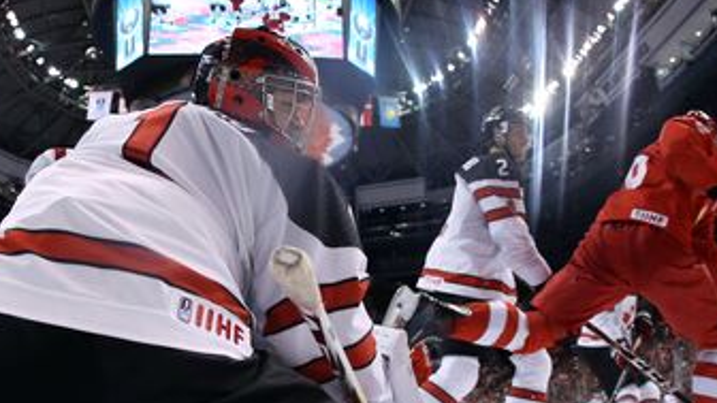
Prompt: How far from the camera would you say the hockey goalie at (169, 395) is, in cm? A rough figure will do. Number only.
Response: 164

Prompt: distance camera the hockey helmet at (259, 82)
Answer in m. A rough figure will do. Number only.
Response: 2.13

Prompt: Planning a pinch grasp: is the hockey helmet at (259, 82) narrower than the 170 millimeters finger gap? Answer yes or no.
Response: no

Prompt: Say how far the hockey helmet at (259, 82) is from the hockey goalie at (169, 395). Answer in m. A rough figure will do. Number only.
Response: 0.74

